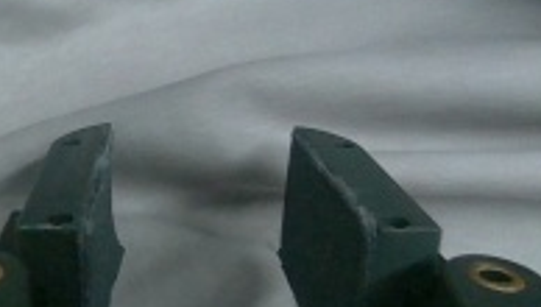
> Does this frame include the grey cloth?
yes
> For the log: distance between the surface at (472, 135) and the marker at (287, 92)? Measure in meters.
I can't find the marker in this picture.
